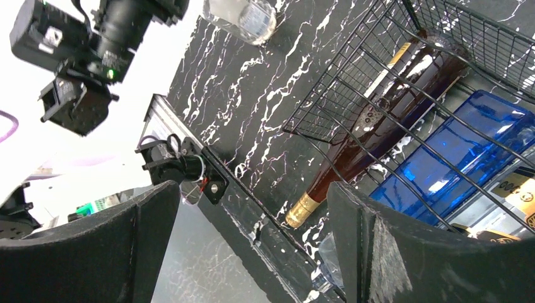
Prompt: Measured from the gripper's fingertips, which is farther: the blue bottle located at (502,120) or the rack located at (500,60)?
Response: the rack

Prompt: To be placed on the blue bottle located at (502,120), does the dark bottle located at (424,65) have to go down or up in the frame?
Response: down

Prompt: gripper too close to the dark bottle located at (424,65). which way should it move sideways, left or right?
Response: left

